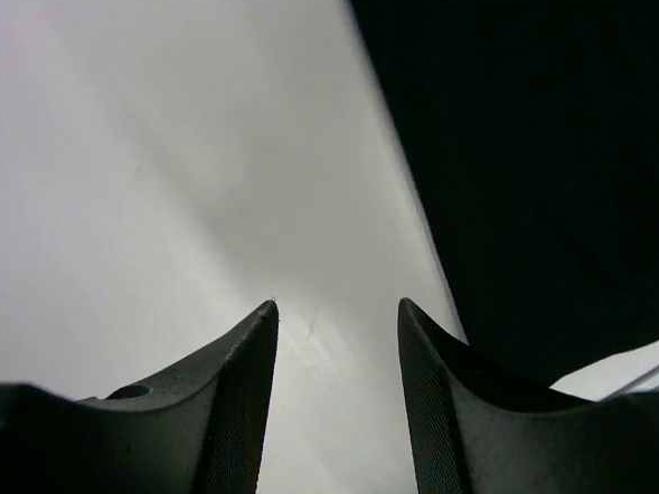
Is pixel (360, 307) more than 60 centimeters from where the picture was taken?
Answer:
no
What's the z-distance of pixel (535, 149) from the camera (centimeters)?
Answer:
24.4 centimeters.
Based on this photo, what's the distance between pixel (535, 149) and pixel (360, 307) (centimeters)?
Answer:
Best guess: 13.4 centimeters.
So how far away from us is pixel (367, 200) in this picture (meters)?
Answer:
Roughly 0.246 meters.
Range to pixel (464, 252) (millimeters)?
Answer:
257 millimeters or so.
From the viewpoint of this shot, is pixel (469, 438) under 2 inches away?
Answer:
no
